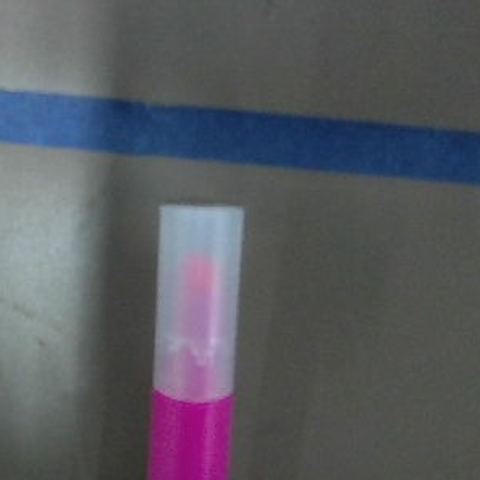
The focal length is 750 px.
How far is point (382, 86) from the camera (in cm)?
14.3
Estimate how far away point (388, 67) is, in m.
0.14
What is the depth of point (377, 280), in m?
0.15
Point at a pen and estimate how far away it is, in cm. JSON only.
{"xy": [199, 238], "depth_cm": 14.0}
